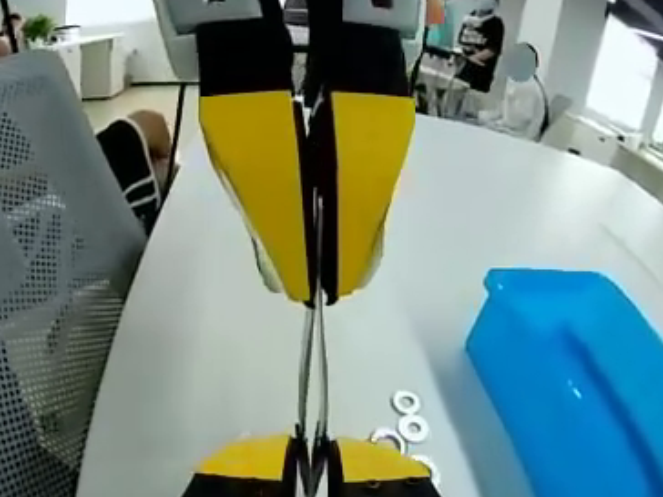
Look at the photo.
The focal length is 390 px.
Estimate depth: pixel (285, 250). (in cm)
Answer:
Roughly 8.0 cm.
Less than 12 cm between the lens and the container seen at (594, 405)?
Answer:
No
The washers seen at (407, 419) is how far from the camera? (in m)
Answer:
Maybe 0.170 m.
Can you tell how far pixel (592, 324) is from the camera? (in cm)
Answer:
Pixel (592, 324) sits about 22.7 cm away.
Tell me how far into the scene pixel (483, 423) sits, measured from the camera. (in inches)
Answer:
I'd estimate 6.9 in.
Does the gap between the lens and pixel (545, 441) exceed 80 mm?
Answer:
Yes
